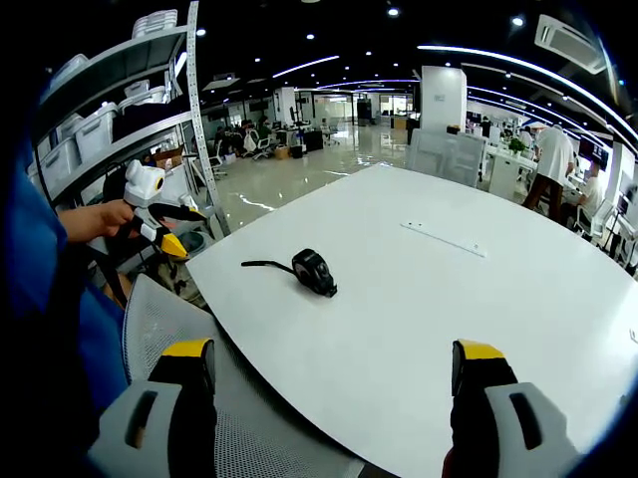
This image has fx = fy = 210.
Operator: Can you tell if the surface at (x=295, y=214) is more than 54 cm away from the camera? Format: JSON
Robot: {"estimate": true}
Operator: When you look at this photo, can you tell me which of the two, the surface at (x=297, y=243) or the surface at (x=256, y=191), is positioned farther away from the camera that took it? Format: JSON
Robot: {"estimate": "surface at (x=256, y=191)"}
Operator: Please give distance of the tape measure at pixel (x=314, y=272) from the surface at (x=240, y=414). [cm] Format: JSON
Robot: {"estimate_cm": 30.4}
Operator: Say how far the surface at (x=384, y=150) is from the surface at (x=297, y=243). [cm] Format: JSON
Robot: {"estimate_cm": 499.6}
